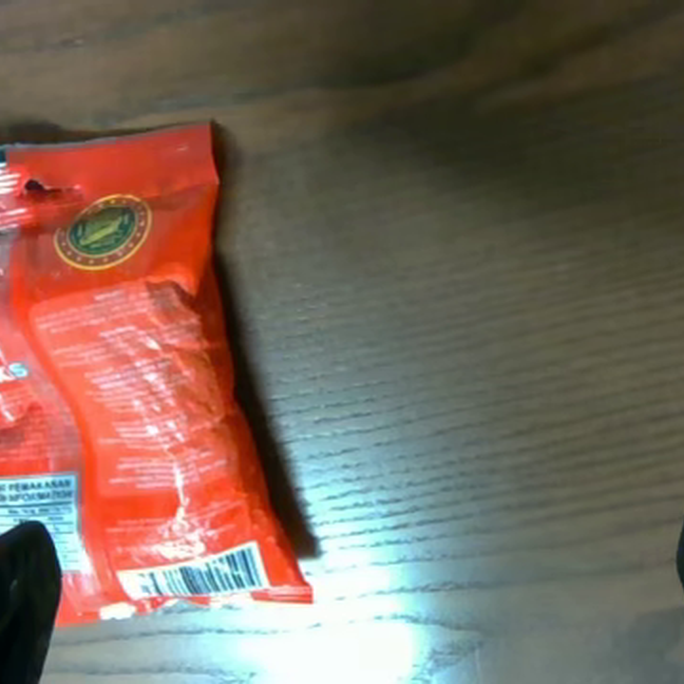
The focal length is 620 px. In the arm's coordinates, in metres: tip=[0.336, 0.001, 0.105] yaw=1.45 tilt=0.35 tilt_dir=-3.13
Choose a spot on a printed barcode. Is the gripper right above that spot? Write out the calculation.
Printed barcode: pixel (227, 572)
Where the gripper would land: (371, 413)
Offset right in the image ≈ -0.044 m
Offset up in the image ≈ -0.047 m
Image right, in the arm's axes = (cos(yaw), sin(yaw)) = (cos(1.45), sin(1.45)) = (0.121, 0.993)
Image up, in the arm's axes = (-sin(yaw), cos(yaw)) = (-0.993, 0.121)
Move = offset right × image right + offset up × image up = -0.044 × (0.121, 0.993) + (-0.047) × (-0.993, 0.121) = (0.041, -0.049) m
New position = tip + move = (0.336, 0.001) + (0.041, -0.049) = (0.377, -0.048) m
Length of the move = √(0.041² + (-0.049)²) = 0.064 m
Lined up (within 0.02 m)? 0.064 ≥ 0.02, so no
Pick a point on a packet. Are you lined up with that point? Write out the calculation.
Packet: pixel (40, 244)
Where the gripper would land: (371, 413)
Offset right in the image ≈ -0.098 m
Offset up in the image ≈ 0.055 m
Image right, in the arm's axes = (cos(yaw), sin(yaw)) = (cos(1.45), sin(1.45)) = (0.121, 0.993)
Image up, in the arm's axes = (-sin(yaw), cos(yaw)) = (-0.993, 0.121)
Move = offset right × image right + offset up × image up = -0.098 × (0.121, 0.993) + 0.055 × (-0.993, 0.121) = (-0.066, -0.091) m
New position = tip + move = (0.336, 0.001) + (-0.066, -0.091) = (0.270, -0.090) m
Length of the move = √((-0.066)² + (-0.091)²) = 0.112 m
Lined up (within 0.02 m)? 0.112 ≥ 0.02, so no
